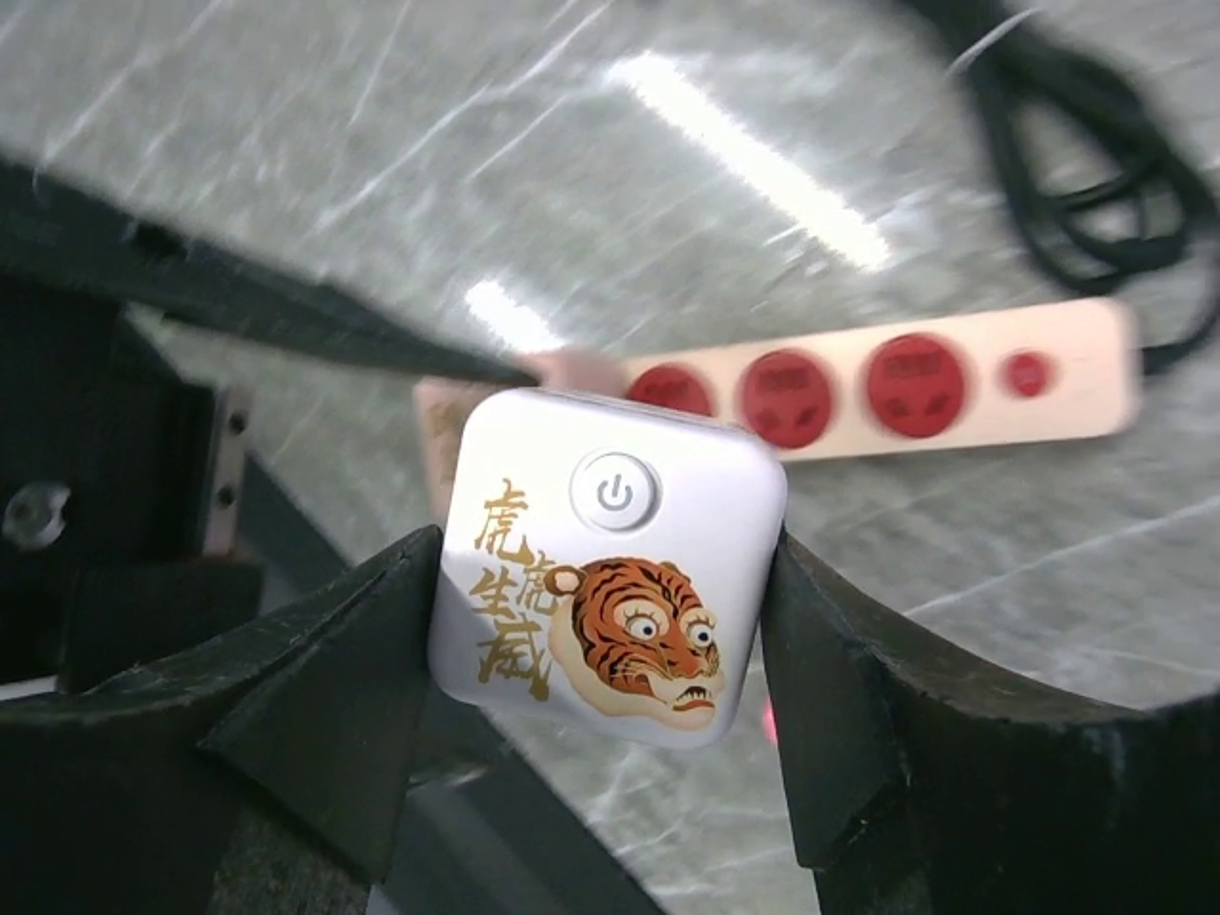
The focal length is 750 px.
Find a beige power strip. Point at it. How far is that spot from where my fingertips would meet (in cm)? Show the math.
Where the fingertips would meet: pixel (597, 546), depth: about 14.9 cm
Beige power strip: pixel (1043, 372), depth: about 24.7 cm
Ahead = object depth - fingertip depth = 24.7 - 14.9 = 9.8 cm
Right of the fingertips: about 14.5 cm
Down from the fingertips: about -4.5 cm
Total distance = sqrt(ahead^2 + right^2 + down^2) = sqrt(9.8^2 + 14.5^2 + (-4.5)^2) = 18.1 cm
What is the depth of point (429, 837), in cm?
37.6
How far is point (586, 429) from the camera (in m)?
0.125
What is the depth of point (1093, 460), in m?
0.271
